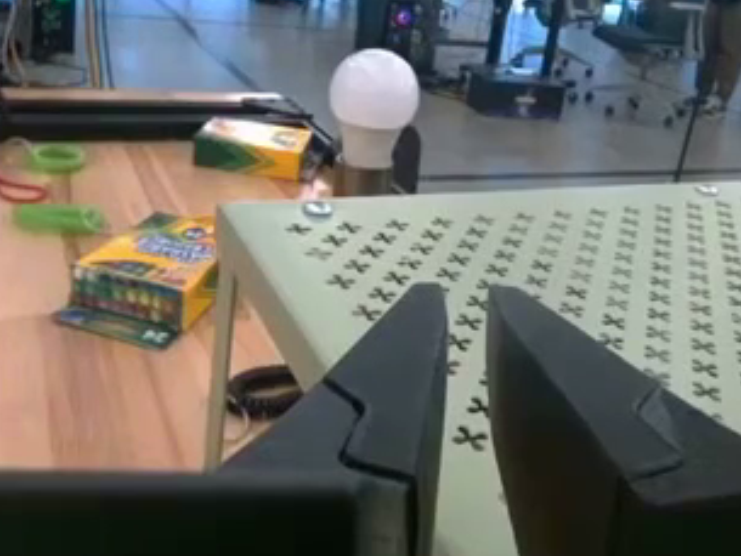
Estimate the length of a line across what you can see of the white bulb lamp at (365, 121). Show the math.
Physical size: about 4.5 cm
Opposite edges: (338, 121), (409, 121)
Size in the image = 409 - 338 = 71 px
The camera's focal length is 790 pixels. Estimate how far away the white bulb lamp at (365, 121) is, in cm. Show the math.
Depth = focal length * physical size / size in the image = 790 * 4.5 / 71 = 50.1 cm
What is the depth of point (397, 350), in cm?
8.1
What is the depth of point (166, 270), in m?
0.461
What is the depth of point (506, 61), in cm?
439.4
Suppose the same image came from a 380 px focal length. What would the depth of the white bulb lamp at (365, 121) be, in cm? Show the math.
Depth = focal length * physical size / size in the image = 380 * 4.5 / 71 = 24.1 cm
